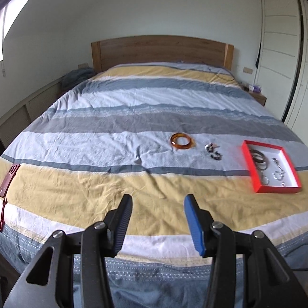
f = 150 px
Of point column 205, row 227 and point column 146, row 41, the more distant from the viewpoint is point column 146, row 41.
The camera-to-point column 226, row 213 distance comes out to 0.29 m.
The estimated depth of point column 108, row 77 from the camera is 1.28 m.
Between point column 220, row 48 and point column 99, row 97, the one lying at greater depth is point column 220, row 48.
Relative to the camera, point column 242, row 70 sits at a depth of 1.56 m.
